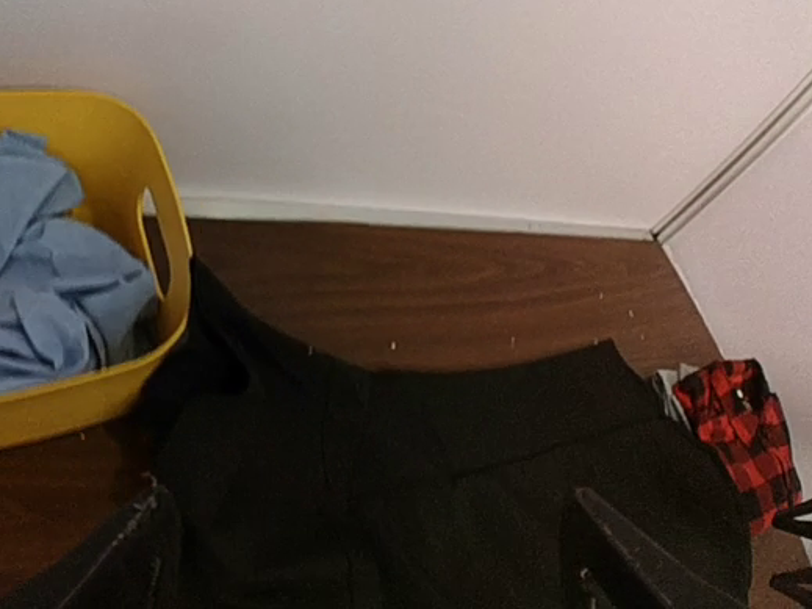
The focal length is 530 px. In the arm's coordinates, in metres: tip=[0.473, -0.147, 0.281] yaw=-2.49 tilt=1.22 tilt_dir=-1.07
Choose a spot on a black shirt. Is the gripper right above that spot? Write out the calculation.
Black shirt: at (443, 486)
Spot straight below the gripper: (201, 601)
Offset right in the image ≈ 0.173 m
Offset up in the image ≈ 0.105 m
Image right, in the arm's axes = (cos(yaw), sin(yaw)) = (cos(-2.49), sin(-2.49)) = (-0.795, -0.606)
Image up, in the arm's axes = (-sin(yaw), cos(yaw)) = (0.606, -0.795)
Move = offset right × image right + offset up × image up = 0.173 × (-0.795, -0.606) + 0.105 × (0.606, -0.795) = (-0.074, -0.188) m
New position = tip + move = (0.473, -0.147) + (-0.074, -0.188) = (0.399, -0.335) m
Length of the move = √((-0.074)² + (-0.188)²) = 0.202 m
Lined up (within 0.02 m)? 0.202 ≥ 0.02, so no
